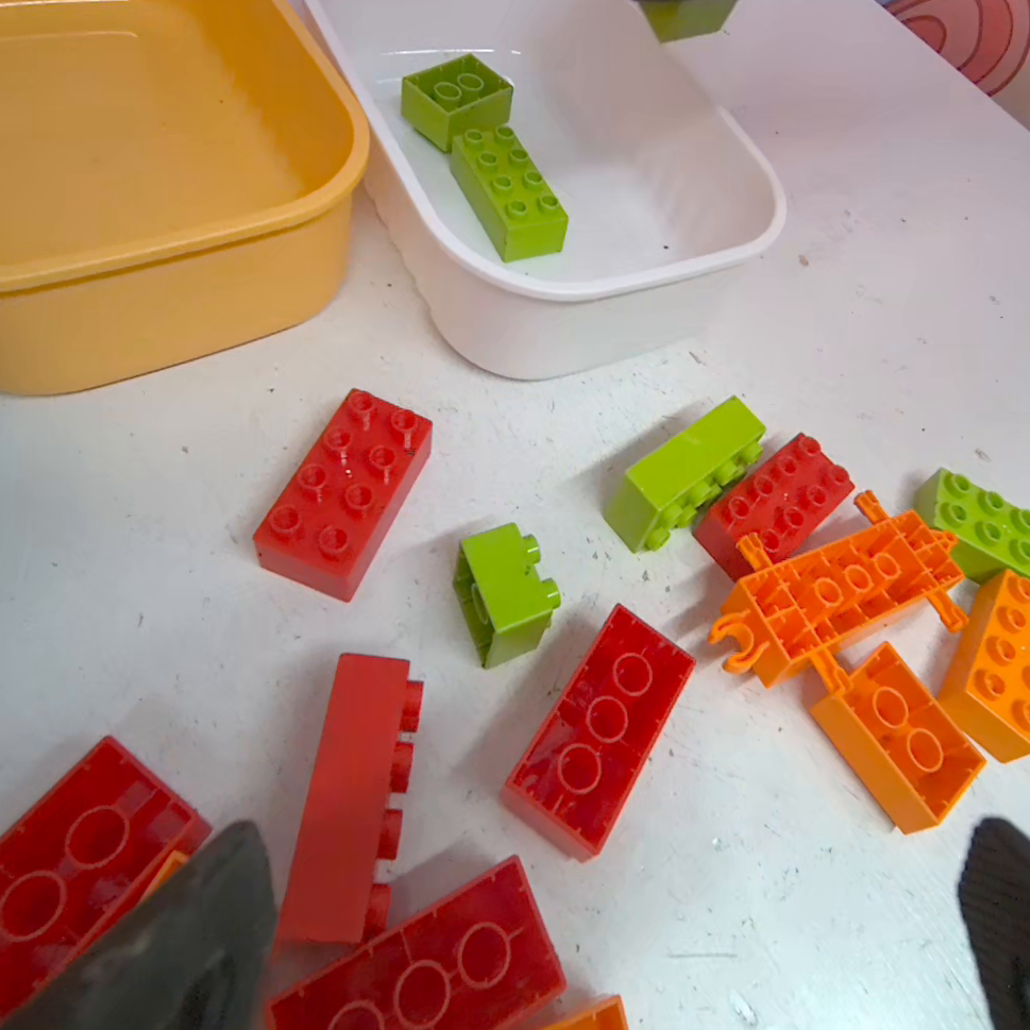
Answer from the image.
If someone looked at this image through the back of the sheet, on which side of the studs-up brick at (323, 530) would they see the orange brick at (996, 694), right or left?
left
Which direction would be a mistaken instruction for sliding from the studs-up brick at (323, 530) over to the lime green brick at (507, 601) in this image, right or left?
left
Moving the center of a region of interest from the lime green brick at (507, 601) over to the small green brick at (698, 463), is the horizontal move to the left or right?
right
